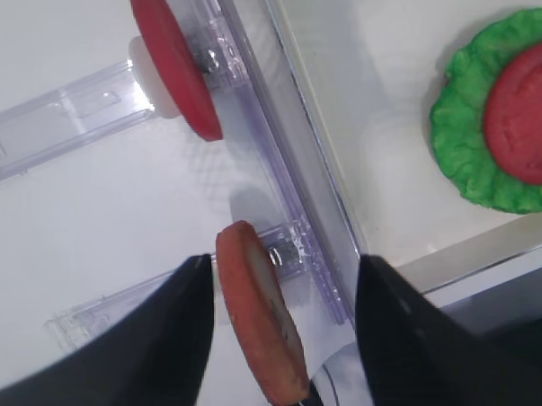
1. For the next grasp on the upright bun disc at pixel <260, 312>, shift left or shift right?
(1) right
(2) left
2
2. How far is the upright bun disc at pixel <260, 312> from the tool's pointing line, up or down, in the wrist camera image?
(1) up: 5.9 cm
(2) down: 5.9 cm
2
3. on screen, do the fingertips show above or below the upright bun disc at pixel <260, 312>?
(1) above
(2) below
1
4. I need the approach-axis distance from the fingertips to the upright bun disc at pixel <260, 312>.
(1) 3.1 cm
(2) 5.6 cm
2
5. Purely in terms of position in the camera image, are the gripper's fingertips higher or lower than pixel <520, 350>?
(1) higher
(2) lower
1
